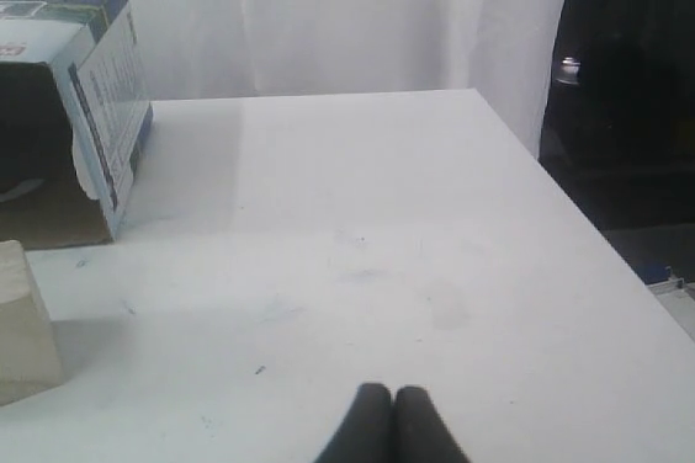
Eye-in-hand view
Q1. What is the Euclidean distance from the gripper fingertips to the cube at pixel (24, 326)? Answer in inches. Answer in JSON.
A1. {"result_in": 10.4}

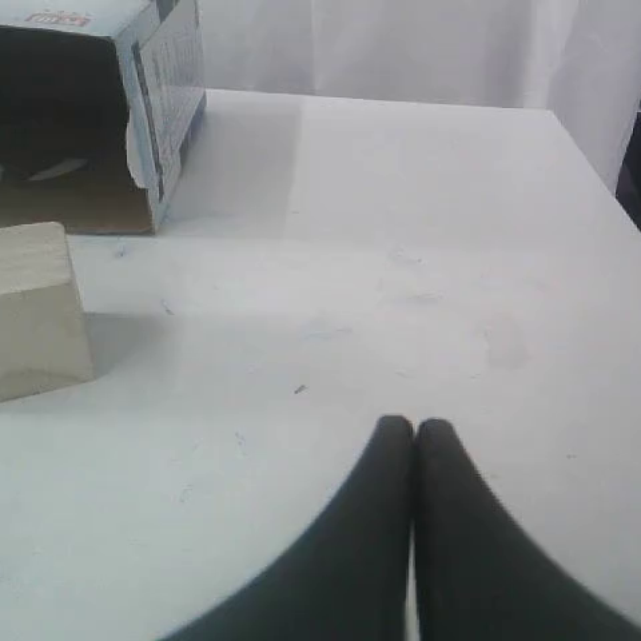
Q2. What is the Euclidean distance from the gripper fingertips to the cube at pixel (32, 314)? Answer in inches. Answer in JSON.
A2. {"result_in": 10.1}

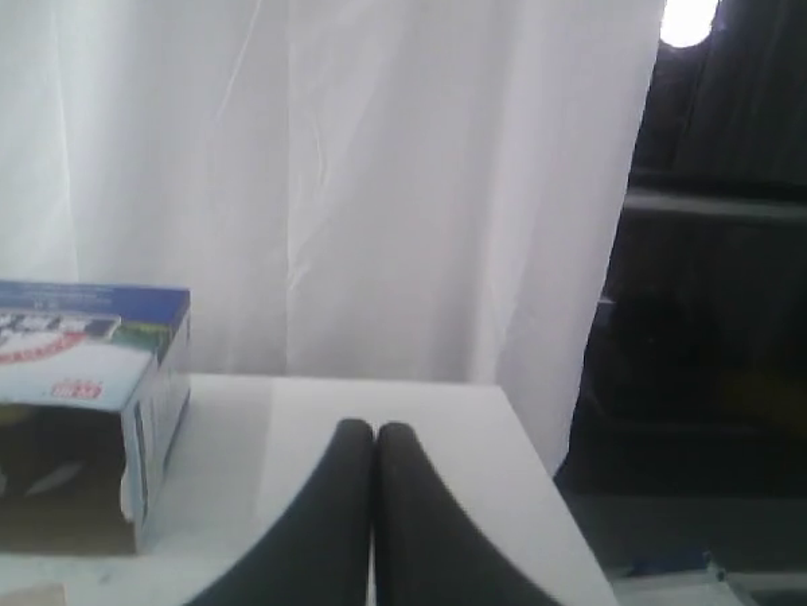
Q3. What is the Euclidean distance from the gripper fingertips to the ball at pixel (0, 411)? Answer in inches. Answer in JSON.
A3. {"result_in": 16.6}

